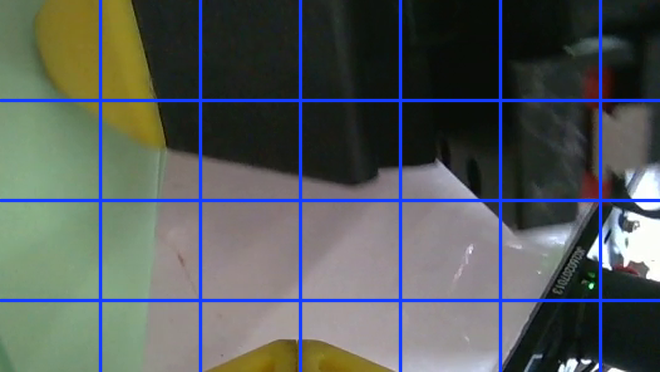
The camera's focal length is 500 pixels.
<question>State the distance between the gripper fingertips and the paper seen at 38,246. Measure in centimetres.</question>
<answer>About 6.4 cm</answer>
